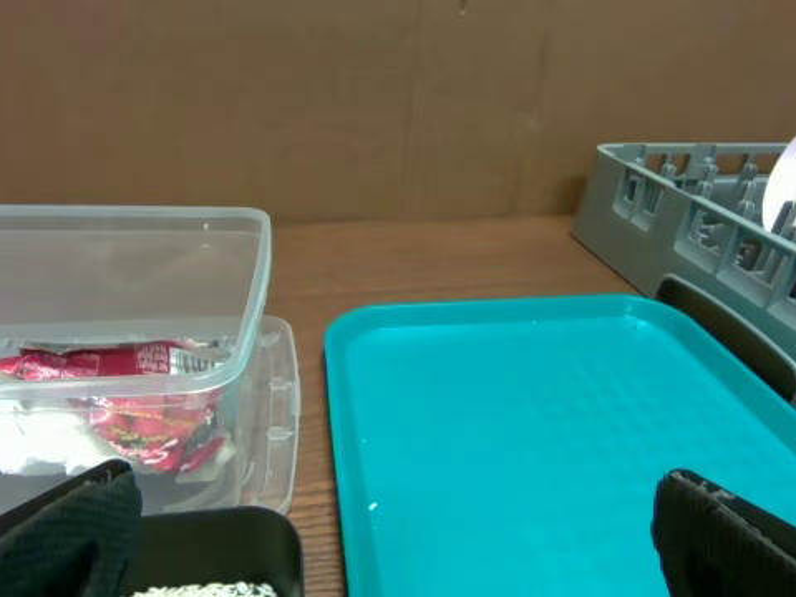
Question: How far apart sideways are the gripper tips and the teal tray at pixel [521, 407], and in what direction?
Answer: 8.1cm right.

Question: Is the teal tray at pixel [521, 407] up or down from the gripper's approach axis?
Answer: Down.

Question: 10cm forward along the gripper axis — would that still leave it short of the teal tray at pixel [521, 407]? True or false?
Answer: True.

